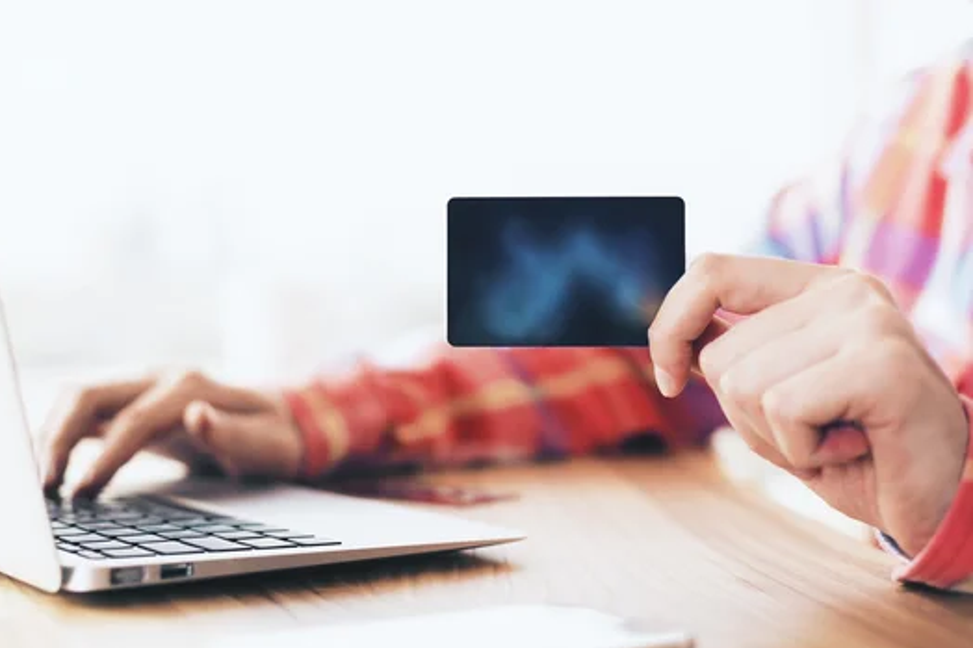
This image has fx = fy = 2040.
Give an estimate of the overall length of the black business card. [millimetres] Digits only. 86
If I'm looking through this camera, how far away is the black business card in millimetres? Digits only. 731
